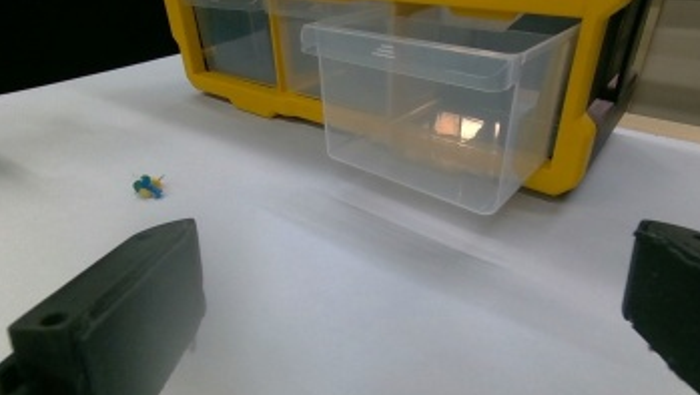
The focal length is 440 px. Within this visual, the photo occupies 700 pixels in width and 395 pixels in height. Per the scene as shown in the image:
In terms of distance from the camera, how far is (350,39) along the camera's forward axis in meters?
0.211

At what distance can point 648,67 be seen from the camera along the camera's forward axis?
1.112m

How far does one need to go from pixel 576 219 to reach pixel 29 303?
0.289 metres

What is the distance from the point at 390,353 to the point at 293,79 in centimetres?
26.9

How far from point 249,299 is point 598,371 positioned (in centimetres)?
15.2

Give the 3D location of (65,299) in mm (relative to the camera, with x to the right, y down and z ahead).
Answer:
(-40, 14, 63)

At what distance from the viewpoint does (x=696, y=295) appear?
5.9cm

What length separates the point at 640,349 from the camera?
6.64 inches

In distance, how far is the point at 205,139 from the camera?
0.370 m

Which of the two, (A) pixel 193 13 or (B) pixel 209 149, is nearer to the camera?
(B) pixel 209 149

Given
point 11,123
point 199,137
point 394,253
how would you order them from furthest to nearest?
point 11,123
point 199,137
point 394,253

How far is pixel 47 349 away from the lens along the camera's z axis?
5.6cm

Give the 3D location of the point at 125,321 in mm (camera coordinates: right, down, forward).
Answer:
(-33, 18, 65)

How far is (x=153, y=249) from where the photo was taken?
0.249 feet

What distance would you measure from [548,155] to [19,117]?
0.475 meters

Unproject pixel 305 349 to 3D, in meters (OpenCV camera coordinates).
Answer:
(-0.018, 0.063, 0.181)

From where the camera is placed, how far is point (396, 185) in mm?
292

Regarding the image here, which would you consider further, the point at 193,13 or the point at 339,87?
the point at 193,13

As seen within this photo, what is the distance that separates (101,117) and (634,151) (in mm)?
464

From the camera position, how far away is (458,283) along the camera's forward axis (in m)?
0.208

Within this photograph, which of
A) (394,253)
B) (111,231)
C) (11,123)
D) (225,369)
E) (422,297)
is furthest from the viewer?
(11,123)

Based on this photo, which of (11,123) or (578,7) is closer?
(578,7)
